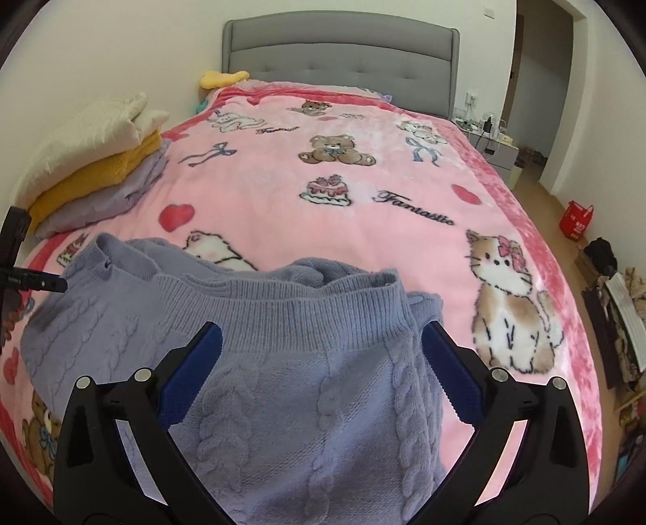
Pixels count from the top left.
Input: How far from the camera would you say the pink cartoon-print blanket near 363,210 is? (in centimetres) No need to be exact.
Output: 43 centimetres
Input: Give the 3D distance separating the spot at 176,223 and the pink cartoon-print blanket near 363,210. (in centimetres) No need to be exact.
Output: 34 centimetres
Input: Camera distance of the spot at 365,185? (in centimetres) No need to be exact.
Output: 49 centimetres
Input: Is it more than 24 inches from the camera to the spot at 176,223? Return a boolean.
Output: false
